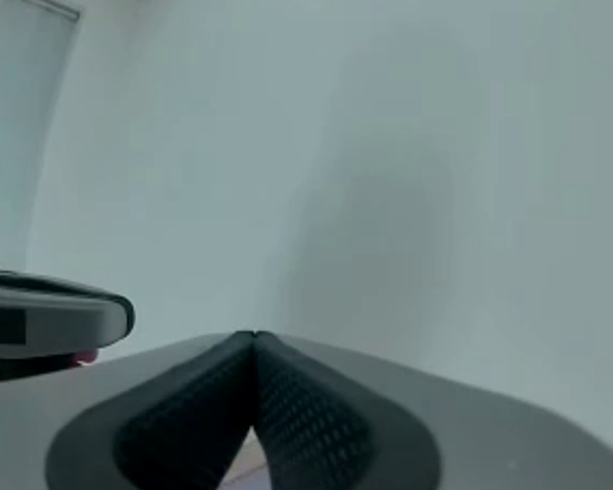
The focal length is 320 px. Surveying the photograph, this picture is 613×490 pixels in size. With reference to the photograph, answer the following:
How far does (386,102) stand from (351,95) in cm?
6.4

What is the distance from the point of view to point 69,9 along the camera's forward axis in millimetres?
989

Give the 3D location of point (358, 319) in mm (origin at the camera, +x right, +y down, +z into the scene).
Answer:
(73, 105, 470)

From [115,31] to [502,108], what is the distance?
1.665 metres

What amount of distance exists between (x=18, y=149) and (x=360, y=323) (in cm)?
141.6

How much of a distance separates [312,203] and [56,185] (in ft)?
3.971

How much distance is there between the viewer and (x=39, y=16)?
0.902 metres

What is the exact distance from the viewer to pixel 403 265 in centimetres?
43.5

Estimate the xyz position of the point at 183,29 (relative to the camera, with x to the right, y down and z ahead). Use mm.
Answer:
(-397, -719, 880)

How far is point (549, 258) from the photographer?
335 mm

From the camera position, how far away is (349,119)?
19.31 inches

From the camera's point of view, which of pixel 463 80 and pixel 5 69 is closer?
pixel 463 80

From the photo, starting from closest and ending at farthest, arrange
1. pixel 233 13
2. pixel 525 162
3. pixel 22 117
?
pixel 525 162 → pixel 233 13 → pixel 22 117

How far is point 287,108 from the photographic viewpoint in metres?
0.570

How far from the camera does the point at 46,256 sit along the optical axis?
110.5 cm

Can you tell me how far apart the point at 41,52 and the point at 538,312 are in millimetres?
1759

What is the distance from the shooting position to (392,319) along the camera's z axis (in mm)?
440

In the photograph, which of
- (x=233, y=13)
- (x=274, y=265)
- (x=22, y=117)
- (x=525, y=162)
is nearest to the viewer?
(x=525, y=162)

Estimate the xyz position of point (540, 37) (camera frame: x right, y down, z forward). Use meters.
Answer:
(0.306, -0.239, 0.320)

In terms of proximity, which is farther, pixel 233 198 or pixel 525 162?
pixel 233 198

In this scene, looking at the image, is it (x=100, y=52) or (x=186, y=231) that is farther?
(x=100, y=52)

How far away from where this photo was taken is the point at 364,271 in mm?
468

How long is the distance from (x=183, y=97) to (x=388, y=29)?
0.612m
